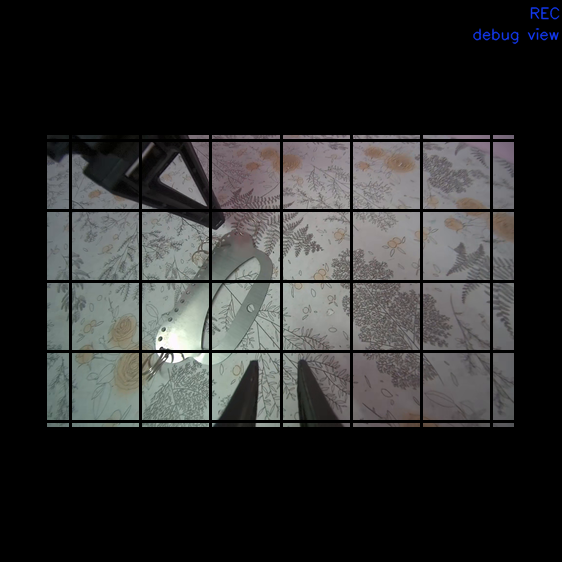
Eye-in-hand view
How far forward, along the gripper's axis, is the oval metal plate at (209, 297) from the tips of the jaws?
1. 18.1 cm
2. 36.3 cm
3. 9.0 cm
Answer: 3. 9.0 cm
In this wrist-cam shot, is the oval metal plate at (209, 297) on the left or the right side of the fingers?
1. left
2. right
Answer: 1. left
